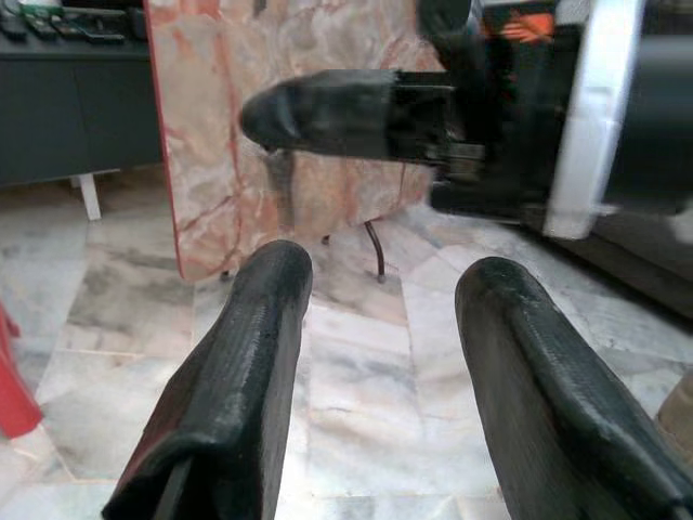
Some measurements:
Of pixel (399, 441) and pixel (502, 306), which sits deeper in the scene? Tell me briefly.
Answer: Pixel (399, 441) lies farther out.
Of pixel (92, 410) and pixel (597, 165), which sits deeper in the scene? Tell me briefly.
Answer: Pixel (92, 410) lies farther out.
Of pixel (391, 502) and pixel (148, 359), which sits deeper in the scene? Tell me briefly.
Answer: Pixel (148, 359) lies farther out.
camera to pixel (37, 434) distance pls
Tell me briefly.
Answer: Pixel (37, 434) sits about 877 millimeters away.
